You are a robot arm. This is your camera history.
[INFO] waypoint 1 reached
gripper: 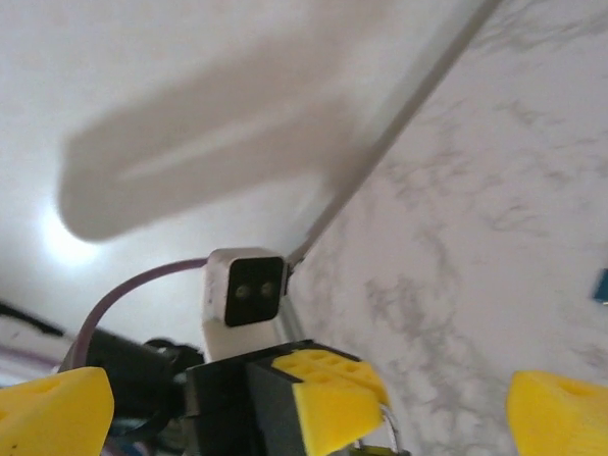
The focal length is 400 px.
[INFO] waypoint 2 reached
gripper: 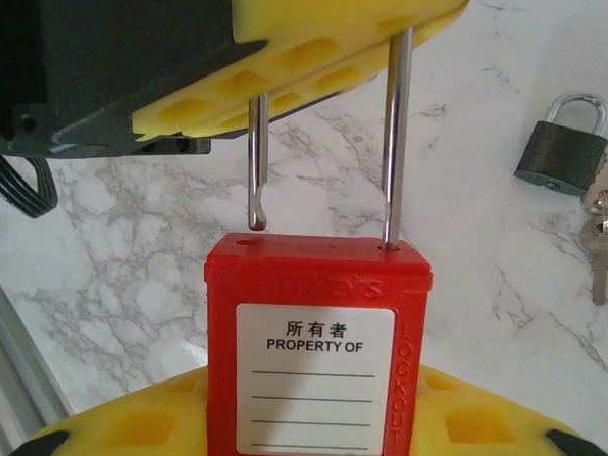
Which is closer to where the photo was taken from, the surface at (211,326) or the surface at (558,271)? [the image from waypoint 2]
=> Weighing the surface at (211,326) against the surface at (558,271) for camera distance, the nearer is the surface at (211,326).
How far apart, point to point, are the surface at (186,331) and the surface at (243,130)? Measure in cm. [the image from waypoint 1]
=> The straight-line distance between the surface at (186,331) and the surface at (243,130) is 38.5 cm.
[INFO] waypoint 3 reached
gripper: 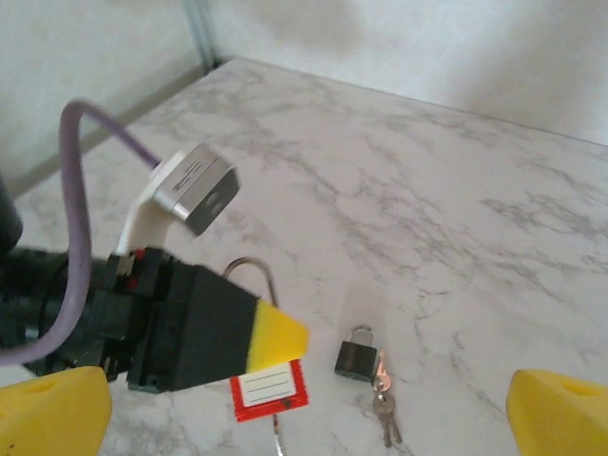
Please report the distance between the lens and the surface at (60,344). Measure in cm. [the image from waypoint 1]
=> The distance between the camera and the surface at (60,344) comes out to 41.4 cm.
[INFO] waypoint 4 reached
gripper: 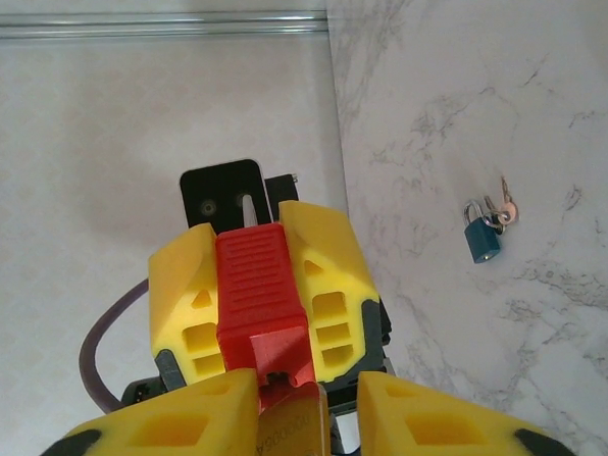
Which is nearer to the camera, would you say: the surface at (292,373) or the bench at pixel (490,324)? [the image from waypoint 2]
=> Between the surface at (292,373) and the bench at pixel (490,324), the lens is nearest to the surface at (292,373).
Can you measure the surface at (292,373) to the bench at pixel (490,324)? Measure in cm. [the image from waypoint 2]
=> A straight line from the surface at (292,373) to the bench at pixel (490,324) would be 15.2 cm long.
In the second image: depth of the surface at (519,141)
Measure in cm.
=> In camera coordinates, the surface at (519,141) has a depth of 20.7 cm.
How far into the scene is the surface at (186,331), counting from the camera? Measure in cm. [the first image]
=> The surface at (186,331) is at a depth of 74.3 cm.
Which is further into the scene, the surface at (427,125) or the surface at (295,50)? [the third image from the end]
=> Measured from the camera, the farther of the surface at (427,125) and the surface at (295,50) is the surface at (427,125).
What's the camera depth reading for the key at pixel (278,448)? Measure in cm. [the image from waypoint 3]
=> Relative to the camera, the key at pixel (278,448) sits at a depth of 30.9 cm.
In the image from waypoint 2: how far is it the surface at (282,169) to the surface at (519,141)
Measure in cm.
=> The 3D distance between the surface at (282,169) and the surface at (519,141) comes to 13.0 cm.
